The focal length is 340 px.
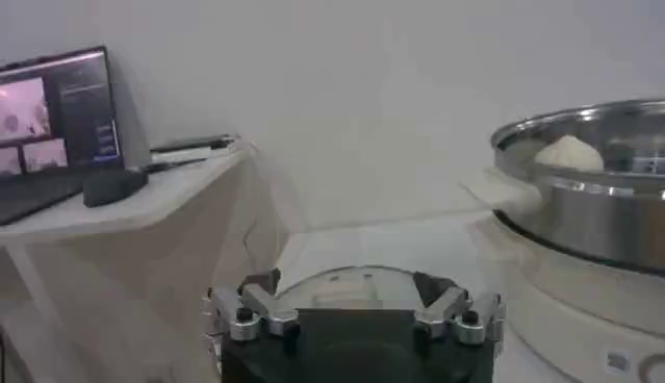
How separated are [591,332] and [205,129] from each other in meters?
0.705

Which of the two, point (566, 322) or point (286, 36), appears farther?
point (286, 36)

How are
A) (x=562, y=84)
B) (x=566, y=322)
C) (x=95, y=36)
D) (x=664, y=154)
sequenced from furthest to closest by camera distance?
(x=95, y=36) → (x=562, y=84) → (x=664, y=154) → (x=566, y=322)

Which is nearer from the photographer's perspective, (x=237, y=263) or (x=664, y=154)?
(x=664, y=154)

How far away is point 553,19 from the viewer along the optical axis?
584 mm

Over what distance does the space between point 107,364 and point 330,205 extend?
2.802ft

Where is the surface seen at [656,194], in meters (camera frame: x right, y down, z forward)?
(0.212, 0.002, 0.224)

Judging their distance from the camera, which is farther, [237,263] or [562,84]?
[237,263]

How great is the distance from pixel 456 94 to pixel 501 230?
0.370 metres

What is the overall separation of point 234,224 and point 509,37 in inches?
26.38

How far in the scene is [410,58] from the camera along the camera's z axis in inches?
25.18

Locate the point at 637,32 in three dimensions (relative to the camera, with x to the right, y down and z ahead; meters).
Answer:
(0.501, -0.261, 0.566)

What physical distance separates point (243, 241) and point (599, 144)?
2.258ft

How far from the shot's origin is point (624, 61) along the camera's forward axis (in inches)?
22.91

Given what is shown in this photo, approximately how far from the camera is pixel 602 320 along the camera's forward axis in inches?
11.33

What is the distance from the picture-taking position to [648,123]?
411mm

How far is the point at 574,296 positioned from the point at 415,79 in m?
0.469

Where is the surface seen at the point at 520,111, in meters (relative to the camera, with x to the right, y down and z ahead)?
(0.353, -0.149, 0.641)

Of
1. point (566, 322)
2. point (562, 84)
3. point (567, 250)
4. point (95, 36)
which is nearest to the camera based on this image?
point (567, 250)

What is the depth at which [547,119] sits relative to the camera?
1.426 feet

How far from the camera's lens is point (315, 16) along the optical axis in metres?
0.637

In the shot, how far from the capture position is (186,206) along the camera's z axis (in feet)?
2.595

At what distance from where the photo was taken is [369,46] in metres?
0.642
